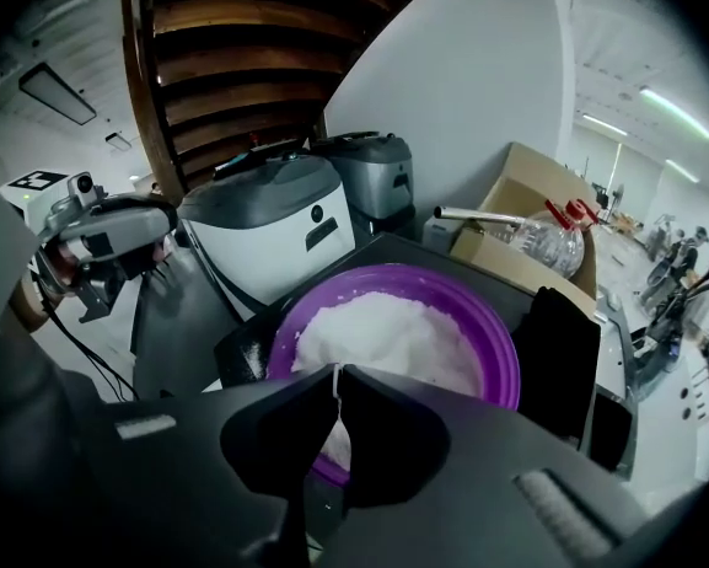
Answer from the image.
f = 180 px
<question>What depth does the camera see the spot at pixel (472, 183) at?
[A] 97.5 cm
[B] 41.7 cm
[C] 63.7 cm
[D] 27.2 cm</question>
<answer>A</answer>
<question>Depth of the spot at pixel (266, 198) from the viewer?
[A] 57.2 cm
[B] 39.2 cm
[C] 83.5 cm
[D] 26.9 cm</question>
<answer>B</answer>
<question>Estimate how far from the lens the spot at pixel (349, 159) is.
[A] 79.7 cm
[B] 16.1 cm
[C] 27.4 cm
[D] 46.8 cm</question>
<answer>A</answer>
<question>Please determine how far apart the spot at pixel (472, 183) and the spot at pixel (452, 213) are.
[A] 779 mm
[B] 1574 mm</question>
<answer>A</answer>
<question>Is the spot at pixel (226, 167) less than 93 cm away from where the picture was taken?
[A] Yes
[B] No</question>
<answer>A</answer>
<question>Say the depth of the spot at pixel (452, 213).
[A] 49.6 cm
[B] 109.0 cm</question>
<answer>A</answer>
